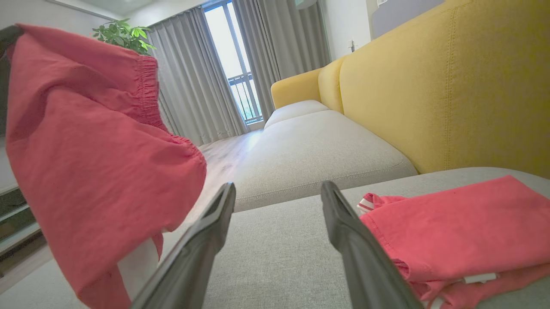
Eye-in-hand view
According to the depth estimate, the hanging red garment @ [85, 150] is 0.5 feet from the camera.
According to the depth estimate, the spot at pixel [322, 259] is 0.8 feet from the camera.
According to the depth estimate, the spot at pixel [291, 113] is 6.1 feet from the camera.
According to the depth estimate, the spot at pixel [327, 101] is 6.6 feet from the camera.
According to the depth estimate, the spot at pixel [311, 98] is 8.6 feet from the camera.
